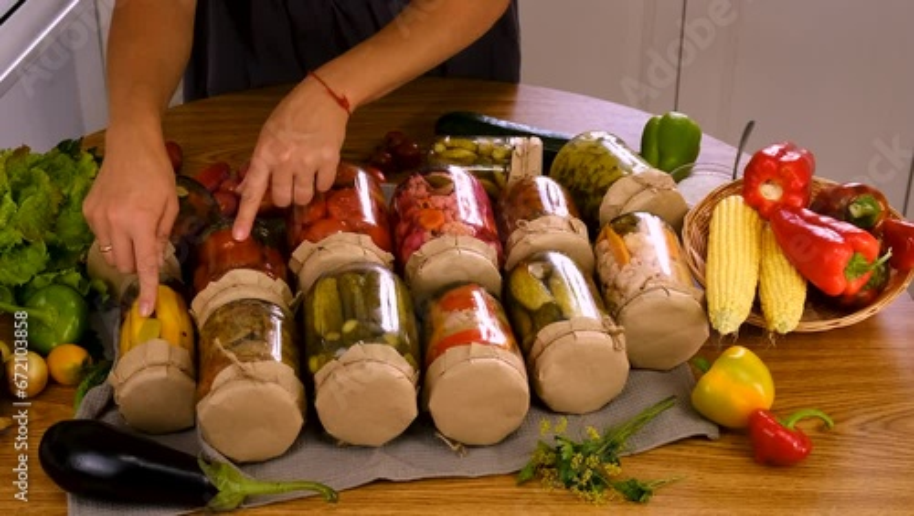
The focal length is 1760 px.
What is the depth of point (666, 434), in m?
1.601
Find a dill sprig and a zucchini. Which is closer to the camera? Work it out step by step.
Dill sprig: at (593, 460), depth ≈ 153.9 cm
Zucchini: at (499, 129), depth ≈ 202.1 cm
Compare the depths: 153.9 < 202.1
Closer to the camera: dill sprig
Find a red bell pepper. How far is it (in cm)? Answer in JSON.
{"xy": [827, 249], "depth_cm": 170.5}
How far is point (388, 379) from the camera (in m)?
1.530
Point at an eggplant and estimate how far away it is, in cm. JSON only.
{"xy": [148, 471], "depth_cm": 151.5}
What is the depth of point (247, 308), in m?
1.604
